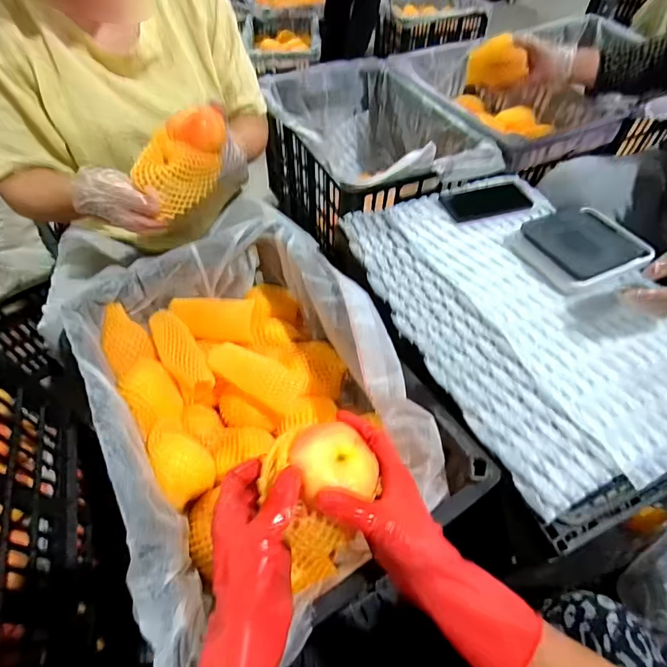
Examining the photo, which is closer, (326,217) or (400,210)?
(400,210)

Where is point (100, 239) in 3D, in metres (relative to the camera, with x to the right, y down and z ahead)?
(-0.440, -0.178, 0.763)

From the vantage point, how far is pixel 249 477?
0.362m

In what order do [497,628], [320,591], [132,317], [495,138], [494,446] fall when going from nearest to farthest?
[497,628] < [320,591] < [494,446] < [132,317] < [495,138]

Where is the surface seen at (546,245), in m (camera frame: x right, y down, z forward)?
(0.339, -0.140, 0.642)

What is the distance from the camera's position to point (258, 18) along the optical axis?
6.783ft

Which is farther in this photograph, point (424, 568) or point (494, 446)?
point (494, 446)

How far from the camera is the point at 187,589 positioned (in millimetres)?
365

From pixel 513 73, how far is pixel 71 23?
790 mm

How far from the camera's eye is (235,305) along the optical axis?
638mm

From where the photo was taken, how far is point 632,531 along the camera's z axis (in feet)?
2.741

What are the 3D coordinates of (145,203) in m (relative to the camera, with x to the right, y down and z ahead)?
(-0.242, -0.166, 0.518)

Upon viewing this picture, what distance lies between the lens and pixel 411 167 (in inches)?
28.85

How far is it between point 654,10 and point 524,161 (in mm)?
1050

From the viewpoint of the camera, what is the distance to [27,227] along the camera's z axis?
1.009 m

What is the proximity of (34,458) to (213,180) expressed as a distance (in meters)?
0.475

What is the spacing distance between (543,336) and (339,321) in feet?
0.971

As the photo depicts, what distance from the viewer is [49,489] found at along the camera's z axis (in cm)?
58.5

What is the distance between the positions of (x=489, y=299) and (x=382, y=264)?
6.98 inches

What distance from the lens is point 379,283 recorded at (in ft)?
2.118

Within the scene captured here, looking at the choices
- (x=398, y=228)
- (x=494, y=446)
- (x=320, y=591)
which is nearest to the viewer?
(x=320, y=591)

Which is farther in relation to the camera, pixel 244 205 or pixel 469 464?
pixel 244 205

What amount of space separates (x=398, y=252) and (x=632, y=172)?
485 millimetres
